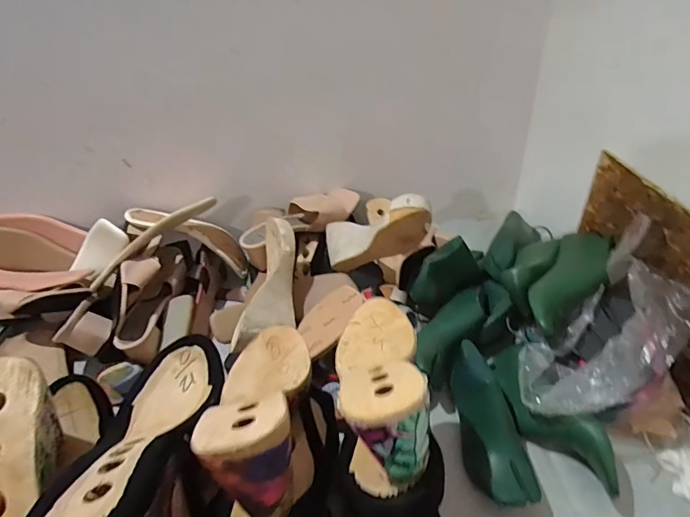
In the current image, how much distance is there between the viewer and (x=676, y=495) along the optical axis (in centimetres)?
48.6

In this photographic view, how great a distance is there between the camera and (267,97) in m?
0.756

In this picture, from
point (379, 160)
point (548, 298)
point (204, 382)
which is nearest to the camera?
point (204, 382)

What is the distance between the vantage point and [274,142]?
819 millimetres

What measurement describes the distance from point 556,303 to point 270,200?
568 mm

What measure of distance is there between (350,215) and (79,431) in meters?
0.544

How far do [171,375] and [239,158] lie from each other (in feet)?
1.617

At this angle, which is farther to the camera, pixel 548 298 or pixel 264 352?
pixel 548 298

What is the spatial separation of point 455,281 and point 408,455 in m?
0.455

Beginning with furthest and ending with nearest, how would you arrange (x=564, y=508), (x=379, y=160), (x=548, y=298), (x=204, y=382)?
(x=379, y=160) > (x=548, y=298) > (x=564, y=508) > (x=204, y=382)

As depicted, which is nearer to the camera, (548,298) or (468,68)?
(548,298)

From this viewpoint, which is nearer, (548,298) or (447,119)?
(548,298)

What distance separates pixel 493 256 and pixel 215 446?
61.0 centimetres

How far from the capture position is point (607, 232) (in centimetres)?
64.8

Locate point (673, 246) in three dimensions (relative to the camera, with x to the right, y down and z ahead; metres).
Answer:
(0.444, -0.017, 0.537)

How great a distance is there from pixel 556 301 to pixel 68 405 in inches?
22.21

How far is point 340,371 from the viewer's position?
42.2 cm

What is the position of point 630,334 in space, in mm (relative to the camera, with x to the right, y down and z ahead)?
(359, 95, 506)

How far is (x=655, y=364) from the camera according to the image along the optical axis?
485mm

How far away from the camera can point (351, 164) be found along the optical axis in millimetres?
840

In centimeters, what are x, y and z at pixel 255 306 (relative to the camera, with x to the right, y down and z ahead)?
(-12.8, 7.0, 65.8)

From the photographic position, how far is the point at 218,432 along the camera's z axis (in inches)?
10.92

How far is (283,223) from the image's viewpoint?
2.401ft
